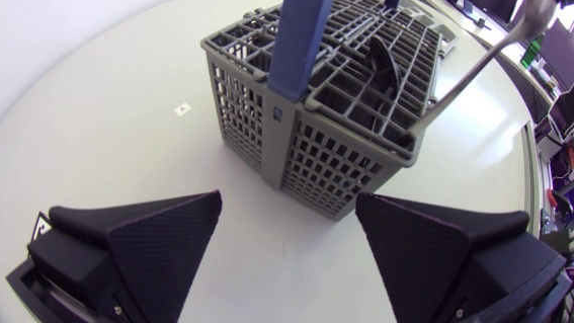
Is it point <455, 34> or point <180, 62> that's farther from the camera?

point <455, 34>

Which is further into the scene, point <372, 165> or point <253, 149>?

point <253, 149>

Is point <258, 269> more than 8 cm from where the picture was taken?

yep

Estimate the camera's range to point <164, 34>.

32.3 cm

Measure point <372, 165> to point <253, 149>, straight line.

9.5 cm

